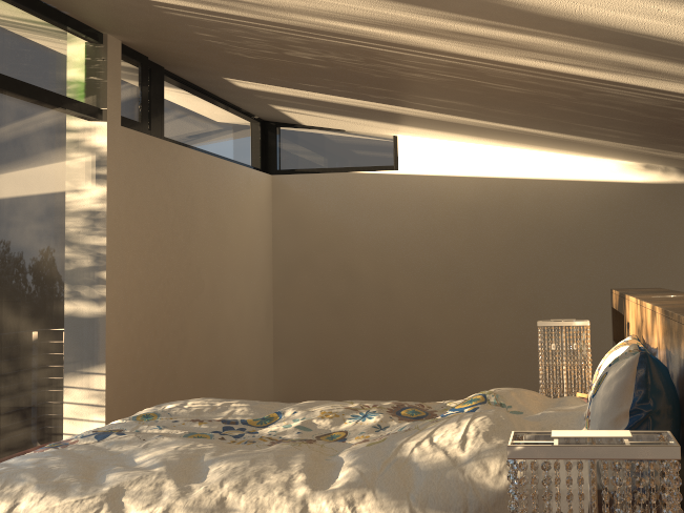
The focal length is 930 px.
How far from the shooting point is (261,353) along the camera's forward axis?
783 centimetres

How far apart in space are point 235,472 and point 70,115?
303 centimetres

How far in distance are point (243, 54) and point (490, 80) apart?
1.41m

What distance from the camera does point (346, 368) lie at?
7991mm

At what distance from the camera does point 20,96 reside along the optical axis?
4522mm

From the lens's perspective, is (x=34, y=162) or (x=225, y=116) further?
(x=225, y=116)

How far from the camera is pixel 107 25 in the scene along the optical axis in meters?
5.05

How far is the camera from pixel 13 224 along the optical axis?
14.7ft

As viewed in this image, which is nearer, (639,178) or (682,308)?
(682,308)

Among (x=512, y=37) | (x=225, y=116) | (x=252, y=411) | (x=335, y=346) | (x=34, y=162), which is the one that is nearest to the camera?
(x=252, y=411)

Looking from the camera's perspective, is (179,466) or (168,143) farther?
(168,143)

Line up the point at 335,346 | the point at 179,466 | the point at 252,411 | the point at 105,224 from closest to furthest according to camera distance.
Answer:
the point at 179,466
the point at 252,411
the point at 105,224
the point at 335,346

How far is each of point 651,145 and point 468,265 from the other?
1973 millimetres

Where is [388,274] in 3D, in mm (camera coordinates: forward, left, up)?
(7919, -395, -155)

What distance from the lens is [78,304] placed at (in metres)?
5.04

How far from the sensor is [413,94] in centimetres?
575

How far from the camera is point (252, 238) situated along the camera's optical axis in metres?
7.66

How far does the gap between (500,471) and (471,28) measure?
7.38ft

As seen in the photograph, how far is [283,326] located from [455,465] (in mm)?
5890

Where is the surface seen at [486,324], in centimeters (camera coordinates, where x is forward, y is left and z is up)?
(772, -121, -57)

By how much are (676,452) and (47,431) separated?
4007mm

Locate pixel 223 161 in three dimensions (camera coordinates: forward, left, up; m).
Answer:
(7.03, 0.88, 0.71)

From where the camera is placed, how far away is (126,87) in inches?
220
